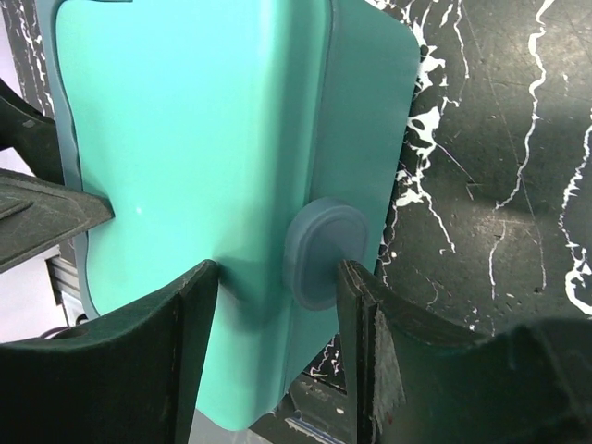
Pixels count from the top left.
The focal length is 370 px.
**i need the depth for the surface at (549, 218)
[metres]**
The camera is 0.209 m from the surface at (549, 218).

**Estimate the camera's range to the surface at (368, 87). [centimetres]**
Close to 16.6 cm.

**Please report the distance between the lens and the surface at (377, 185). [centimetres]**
Depth: 21.2 cm.

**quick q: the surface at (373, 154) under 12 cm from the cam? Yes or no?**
no

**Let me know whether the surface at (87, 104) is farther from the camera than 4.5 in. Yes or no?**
yes

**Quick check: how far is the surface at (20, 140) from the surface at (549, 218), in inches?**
13.4 in

